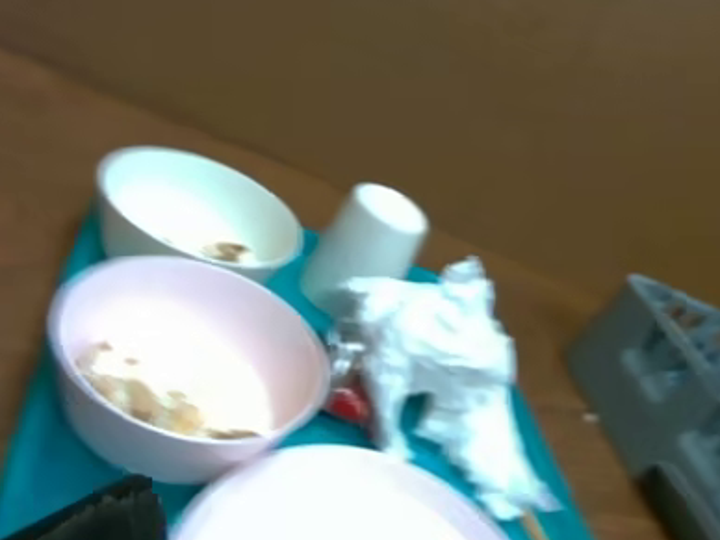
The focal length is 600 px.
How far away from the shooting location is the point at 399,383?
32.7 centimetres

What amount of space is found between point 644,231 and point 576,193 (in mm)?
125

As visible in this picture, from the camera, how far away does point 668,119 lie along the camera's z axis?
641 millimetres

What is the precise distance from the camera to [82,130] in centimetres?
48.7

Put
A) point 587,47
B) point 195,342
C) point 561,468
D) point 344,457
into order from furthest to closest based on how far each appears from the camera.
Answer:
point 587,47
point 561,468
point 195,342
point 344,457

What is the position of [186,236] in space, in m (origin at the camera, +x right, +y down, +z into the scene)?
(-0.111, -0.021, 0.413)

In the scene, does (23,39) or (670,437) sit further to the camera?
(23,39)

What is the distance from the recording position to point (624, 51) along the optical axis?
0.590 metres

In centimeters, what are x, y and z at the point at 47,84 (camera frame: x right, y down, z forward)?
(-24.3, -14.5, 52.0)

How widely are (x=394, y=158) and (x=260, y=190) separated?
236 millimetres

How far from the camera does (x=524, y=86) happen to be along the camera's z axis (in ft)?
1.973

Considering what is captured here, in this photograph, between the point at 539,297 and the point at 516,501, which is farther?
the point at 539,297

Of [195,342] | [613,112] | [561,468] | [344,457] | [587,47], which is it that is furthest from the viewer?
[613,112]

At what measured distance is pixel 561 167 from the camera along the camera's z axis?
26.10 inches

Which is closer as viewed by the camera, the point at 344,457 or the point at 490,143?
the point at 344,457

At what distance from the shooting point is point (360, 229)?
0.407 m

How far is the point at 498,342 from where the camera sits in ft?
1.218

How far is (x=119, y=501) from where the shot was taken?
0.289 ft

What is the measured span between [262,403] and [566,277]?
1.777ft

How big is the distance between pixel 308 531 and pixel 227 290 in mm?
131

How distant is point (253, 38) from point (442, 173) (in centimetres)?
22.7

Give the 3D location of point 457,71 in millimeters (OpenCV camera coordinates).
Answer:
(96, -193, 587)

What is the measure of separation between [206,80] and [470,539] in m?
0.450
